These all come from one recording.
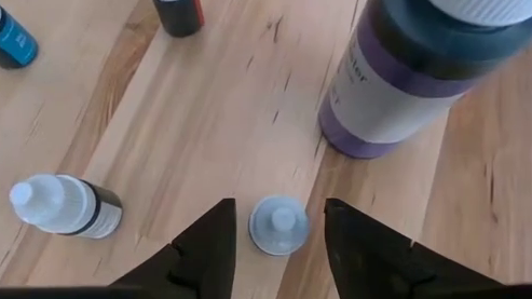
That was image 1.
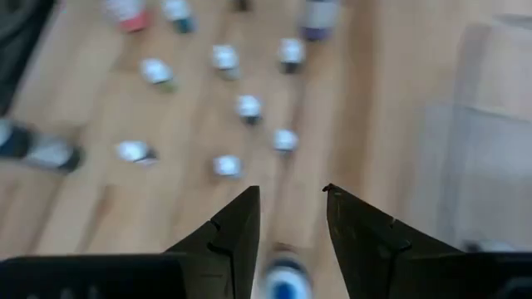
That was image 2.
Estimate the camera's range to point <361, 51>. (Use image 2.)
301 millimeters.
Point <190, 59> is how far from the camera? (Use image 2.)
309 millimeters.
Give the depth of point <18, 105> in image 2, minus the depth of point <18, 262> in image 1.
179 millimeters.
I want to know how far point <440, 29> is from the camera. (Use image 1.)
70 millimeters.
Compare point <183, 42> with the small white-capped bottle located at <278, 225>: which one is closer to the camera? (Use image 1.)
The small white-capped bottle located at <278, 225>.
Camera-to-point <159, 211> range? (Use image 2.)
268 millimeters.
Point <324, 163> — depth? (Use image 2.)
273 millimeters.
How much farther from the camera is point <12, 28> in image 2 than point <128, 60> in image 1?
173 millimeters.
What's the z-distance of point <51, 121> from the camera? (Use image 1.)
142 millimeters.
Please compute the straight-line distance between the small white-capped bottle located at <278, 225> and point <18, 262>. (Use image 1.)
101 millimeters.
